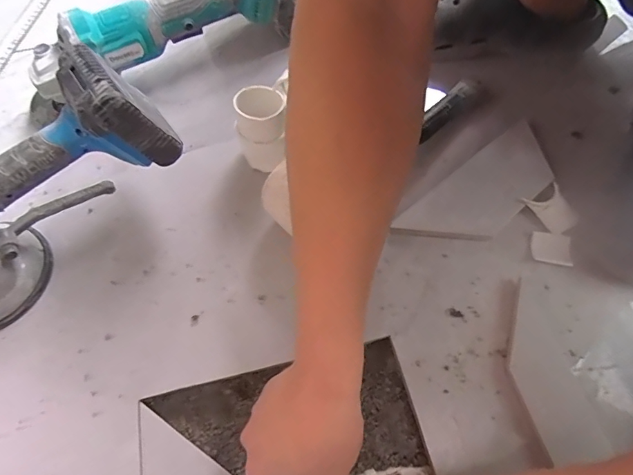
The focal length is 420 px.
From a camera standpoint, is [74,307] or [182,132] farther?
[182,132]

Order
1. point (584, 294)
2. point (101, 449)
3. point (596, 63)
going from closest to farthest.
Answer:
point (101, 449)
point (584, 294)
point (596, 63)

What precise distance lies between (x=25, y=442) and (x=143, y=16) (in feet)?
1.41

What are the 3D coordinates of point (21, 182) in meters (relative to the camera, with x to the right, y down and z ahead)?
(-0.242, -0.045, 0.346)

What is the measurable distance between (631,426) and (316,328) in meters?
0.27

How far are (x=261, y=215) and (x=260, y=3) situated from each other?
261 millimetres

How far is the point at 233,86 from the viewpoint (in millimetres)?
528

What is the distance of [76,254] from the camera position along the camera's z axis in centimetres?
42.6

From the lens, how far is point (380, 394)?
365mm

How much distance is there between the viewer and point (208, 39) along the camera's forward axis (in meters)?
0.56

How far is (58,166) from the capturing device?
1.176 feet

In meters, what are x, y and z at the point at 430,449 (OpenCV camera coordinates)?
(0.091, 0.168, 0.334)

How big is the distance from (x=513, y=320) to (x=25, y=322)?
1.477ft

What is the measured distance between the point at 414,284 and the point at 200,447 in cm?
23.4

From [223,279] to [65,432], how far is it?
0.589ft

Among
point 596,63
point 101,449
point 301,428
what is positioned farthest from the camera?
point 596,63

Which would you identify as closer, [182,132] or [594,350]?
[594,350]

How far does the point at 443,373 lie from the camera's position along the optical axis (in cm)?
36.0

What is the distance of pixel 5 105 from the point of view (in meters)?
0.53

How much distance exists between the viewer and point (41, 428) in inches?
13.96

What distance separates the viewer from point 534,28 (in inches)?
19.37

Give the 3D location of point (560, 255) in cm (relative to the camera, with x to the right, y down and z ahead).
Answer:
(23.1, 1.7, 39.8)
